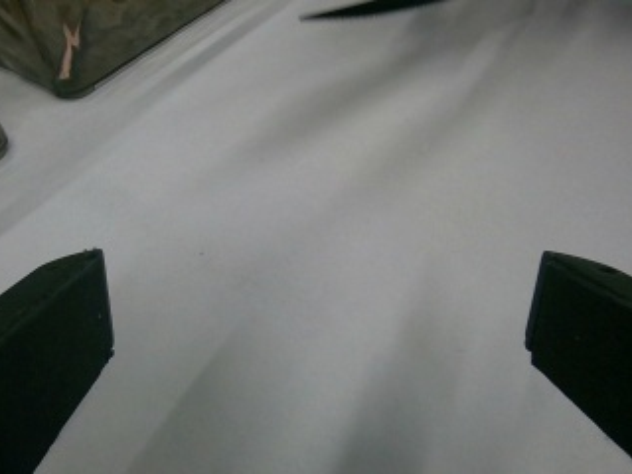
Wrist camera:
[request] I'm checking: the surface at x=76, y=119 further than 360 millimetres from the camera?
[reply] No.
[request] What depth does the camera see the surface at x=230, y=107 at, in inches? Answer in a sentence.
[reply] The estimated depth of the surface at x=230, y=107 from the camera is 7.8 inches.
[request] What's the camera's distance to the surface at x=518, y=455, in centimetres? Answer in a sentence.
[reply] The surface at x=518, y=455 sits 12.4 centimetres from the camera.
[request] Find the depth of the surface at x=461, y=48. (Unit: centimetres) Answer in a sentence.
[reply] The estimated depth of the surface at x=461, y=48 from the camera is 25.2 centimetres.
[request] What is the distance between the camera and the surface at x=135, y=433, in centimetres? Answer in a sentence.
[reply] The camera sees the surface at x=135, y=433 at a depth of 11.2 centimetres.
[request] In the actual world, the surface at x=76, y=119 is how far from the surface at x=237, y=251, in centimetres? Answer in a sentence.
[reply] In the real scene, the surface at x=76, y=119 and the surface at x=237, y=251 are separated by 10.1 centimetres, point to point.
